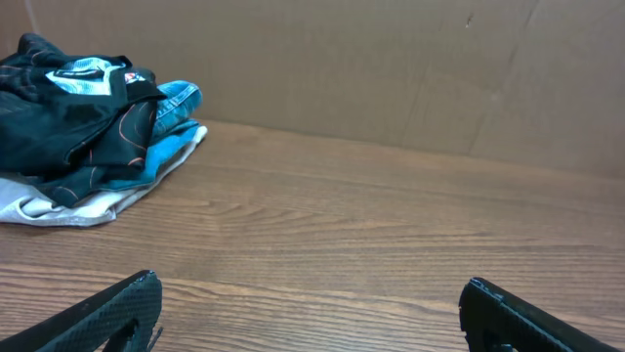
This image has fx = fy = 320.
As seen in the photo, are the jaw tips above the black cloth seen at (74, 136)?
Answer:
No.
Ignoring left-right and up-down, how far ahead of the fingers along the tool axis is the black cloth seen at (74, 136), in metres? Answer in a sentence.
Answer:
The approach-axis offset between the TCP and the black cloth seen at (74, 136) is 0.227 metres.
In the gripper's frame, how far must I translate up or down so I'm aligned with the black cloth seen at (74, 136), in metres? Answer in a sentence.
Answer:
For the arm to point straight at the black cloth seen at (74, 136), its up/down shift in the gripper's frame is 0.029 metres down.
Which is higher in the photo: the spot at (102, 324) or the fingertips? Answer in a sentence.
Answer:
In the photo, the fingertips appear higher than the spot at (102, 324).
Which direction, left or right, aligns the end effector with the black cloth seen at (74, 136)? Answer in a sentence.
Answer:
To line up with the black cloth seen at (74, 136), the gripper must shift left.
